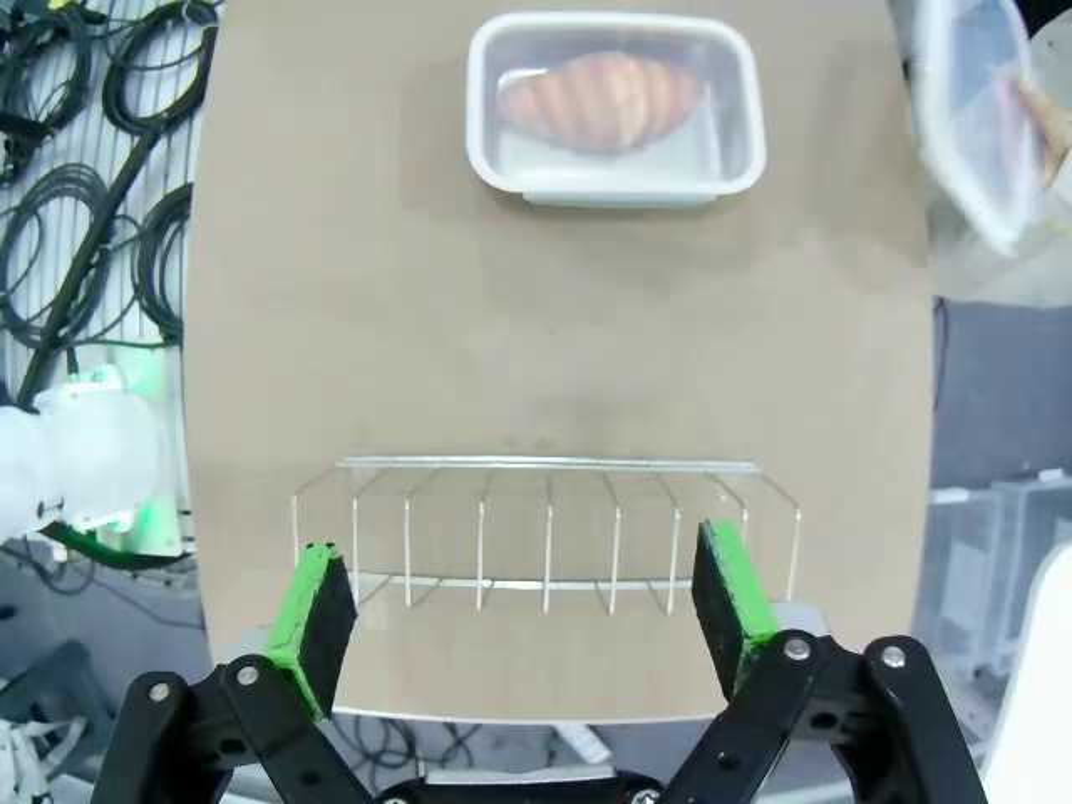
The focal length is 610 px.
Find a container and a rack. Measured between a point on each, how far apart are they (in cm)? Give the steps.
Container: at (709, 158), depth ≈ 42.0 cm
Rack: at (587, 520), depth ≈ 42.9 cm
Offset across the image ≈ 28.4 cm
Depth offset = 42.9 − 42.0 = 0.9 cm
Total distance = √(offset across the image² + depth offset²) = √(28.4² + 0.9²) = 28.4 cm
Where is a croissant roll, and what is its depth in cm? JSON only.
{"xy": [608, 101], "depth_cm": 36.7}
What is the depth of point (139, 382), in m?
0.584
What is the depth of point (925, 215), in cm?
41.8
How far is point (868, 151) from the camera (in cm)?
41.9
